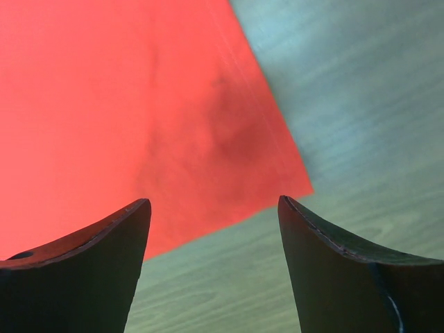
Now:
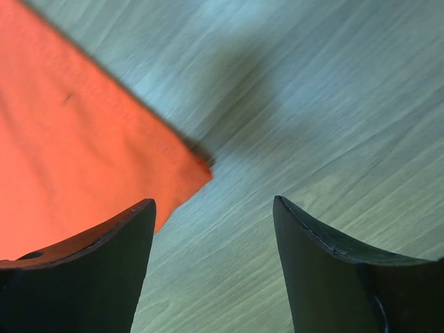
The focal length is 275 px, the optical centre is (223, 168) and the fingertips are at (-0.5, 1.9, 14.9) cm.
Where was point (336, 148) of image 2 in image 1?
[428, 189]
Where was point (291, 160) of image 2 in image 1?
[385, 189]
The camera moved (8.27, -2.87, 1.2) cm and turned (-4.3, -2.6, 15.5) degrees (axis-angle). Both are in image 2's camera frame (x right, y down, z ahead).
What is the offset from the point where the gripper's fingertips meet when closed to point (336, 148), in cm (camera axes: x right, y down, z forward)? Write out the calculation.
In image 1: (428, 189)
Lens distortion: small
Without the rotation = (428, 189) rotated by (4.3, 2.6, -15.5) degrees = (444, 109)
Shift in x = 444 - 336 = 108 px
Pixels from centre = 444 - 223 = 221 px
Depth = (focal length * move right - pixels from centre * move ahead) / shift = (275 * 8.27 - 221 * 1.2) / 108 = (2274.25 - 265.2) / 108 = 2009.05 / 108 = 18.6 cm
Right of the camera = (x - centre x) * depth / focal length = (336 - 223) * 18.6 / 275 = 7.6 cm
Down from the camera = (y - centre y) * depth / focal length = (148 - 168) * 18.6 / 275 = -1.4 cm
From the fingertips = (right, down, depth) - fingertips = (7.6, -1.4, 18.6) - (-0.5, 1.9, 14.9) = (8.1, -3.3, 3.7) cm
Would closing now pinch that exact spot? no
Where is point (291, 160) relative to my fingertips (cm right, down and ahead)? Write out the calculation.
In image 1: (385, 189)
Lens distortion: small
Without the rotation = (385, 189) rotated by (4.3, 2.6, -15.5) degrees = (400, 122)
Shift in x = 400 - 291 = 109 px
Pixels from centre = 400 - 223 = 177 px
Depth = (focal length * move right - pixels from centre * move ahead) / shift = (275 * 8.27 - 177 * 1.2) / 109 = (2274.25 - 212.4) / 109 = 2061.85 / 109 = 18.9 cm
Right of the camera = (x - centre x) * depth / focal length = (291 - 223) * 18.9 / 275 = 4.7 cm
Down from the camera = (y - centre y) * depth / focal length = (160 - 168) * 18.9 / 275 = -0.5 cm
From the fingertips = (right, down, depth) - fingertips = (4.7, -0.5, 18.9) - (-0.5, 1.9, 14.9) = (5.2, -2.4, 4.0) cm
Would closing now pinch that exact spot? no
